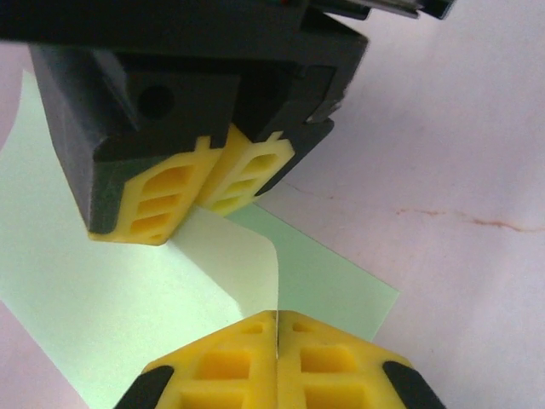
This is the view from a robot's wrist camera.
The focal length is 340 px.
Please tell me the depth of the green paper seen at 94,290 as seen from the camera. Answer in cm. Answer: 15 cm
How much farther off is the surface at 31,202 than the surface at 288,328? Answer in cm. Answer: 9 cm
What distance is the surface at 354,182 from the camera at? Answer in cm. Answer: 13 cm
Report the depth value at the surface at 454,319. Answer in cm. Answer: 10 cm
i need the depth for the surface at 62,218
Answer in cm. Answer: 16 cm
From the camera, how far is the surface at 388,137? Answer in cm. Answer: 13 cm
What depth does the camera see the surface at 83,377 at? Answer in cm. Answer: 14 cm
